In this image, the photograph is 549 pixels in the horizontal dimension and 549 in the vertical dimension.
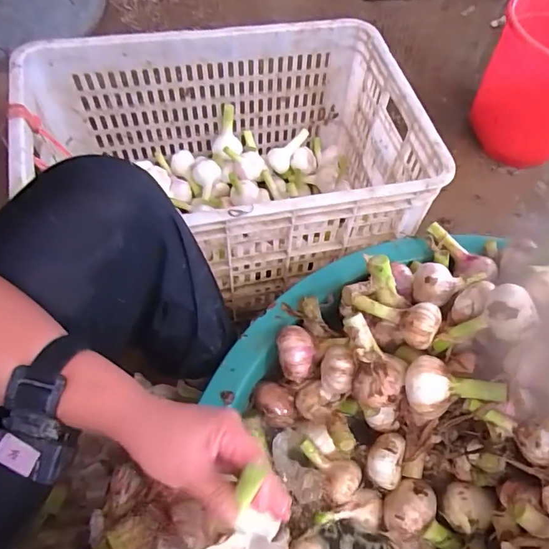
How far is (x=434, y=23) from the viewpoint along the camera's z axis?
1451 millimetres

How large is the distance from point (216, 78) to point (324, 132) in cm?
24.4

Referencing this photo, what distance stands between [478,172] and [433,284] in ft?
1.963

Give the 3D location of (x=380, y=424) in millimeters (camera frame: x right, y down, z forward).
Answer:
(119, 170, 497)

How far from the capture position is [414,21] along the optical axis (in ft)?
4.796

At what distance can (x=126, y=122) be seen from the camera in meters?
0.811

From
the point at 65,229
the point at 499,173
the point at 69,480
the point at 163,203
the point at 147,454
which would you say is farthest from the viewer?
the point at 499,173

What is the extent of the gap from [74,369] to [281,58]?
0.621m

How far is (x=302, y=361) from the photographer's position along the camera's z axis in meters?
0.498

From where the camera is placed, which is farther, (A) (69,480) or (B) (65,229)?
(A) (69,480)

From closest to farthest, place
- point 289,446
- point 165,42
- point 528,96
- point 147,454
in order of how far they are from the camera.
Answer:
point 147,454 → point 289,446 → point 165,42 → point 528,96

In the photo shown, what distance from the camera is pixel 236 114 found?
847mm

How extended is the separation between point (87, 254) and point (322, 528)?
1.182ft

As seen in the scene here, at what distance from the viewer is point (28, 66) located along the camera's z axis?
2.255 ft

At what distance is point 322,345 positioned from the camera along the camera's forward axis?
1.690 ft

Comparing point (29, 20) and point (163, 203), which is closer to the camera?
point (163, 203)

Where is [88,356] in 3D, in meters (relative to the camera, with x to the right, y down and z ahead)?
(-0.143, 0.064, 0.360)

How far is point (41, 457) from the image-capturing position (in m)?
0.339

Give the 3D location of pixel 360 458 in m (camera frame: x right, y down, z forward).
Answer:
(0.098, 0.211, 0.503)

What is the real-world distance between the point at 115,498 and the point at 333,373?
248mm

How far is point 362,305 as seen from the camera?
1.617 ft

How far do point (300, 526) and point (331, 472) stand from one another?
64 millimetres
